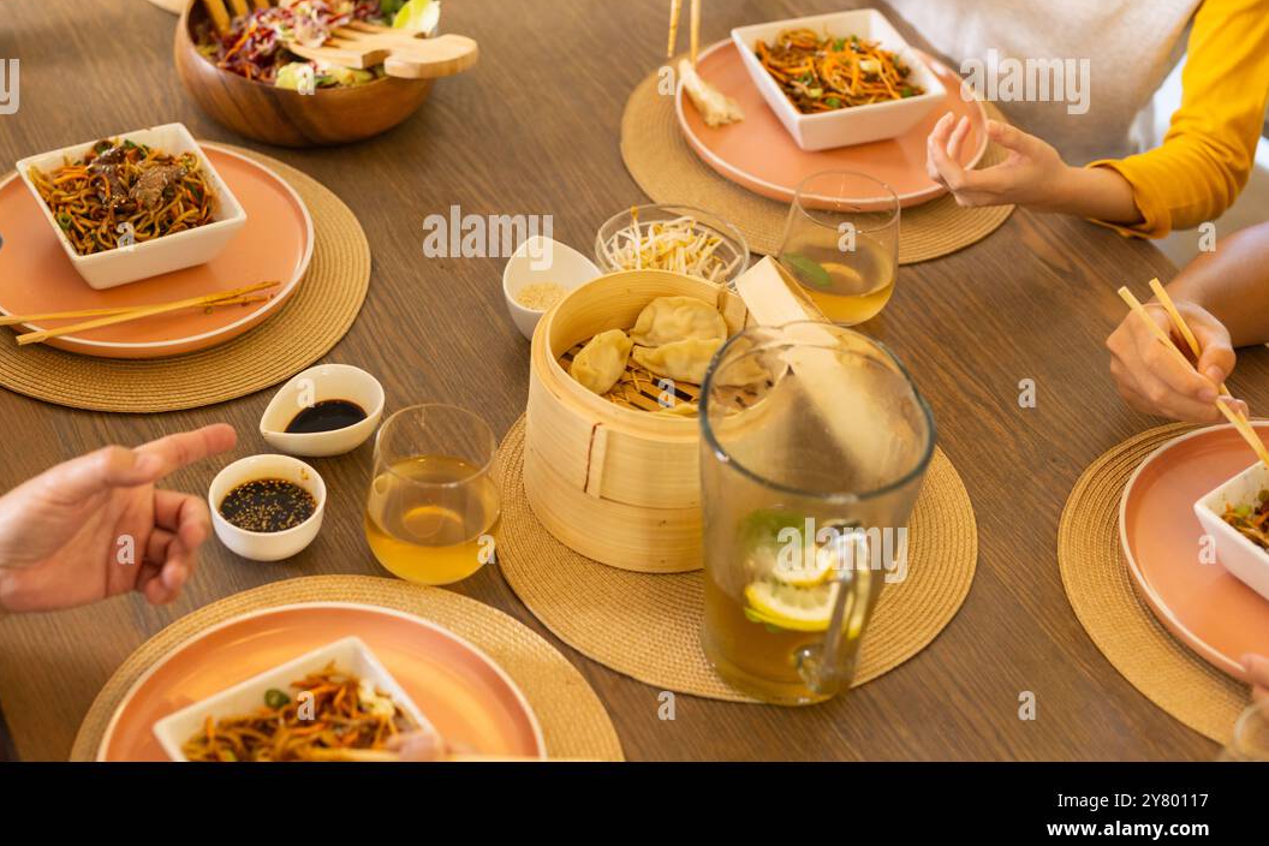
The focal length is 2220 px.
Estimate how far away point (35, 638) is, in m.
1.420
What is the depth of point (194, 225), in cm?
169.2
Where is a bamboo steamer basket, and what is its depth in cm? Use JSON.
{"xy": [608, 442], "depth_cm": 142.8}
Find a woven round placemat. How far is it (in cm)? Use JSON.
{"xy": [432, 603], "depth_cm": 145.0}
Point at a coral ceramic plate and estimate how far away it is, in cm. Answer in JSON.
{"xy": [307, 629], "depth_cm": 142.5}
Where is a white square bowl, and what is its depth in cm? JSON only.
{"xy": [284, 683], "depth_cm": 134.6}
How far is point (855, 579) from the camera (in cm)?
130.8
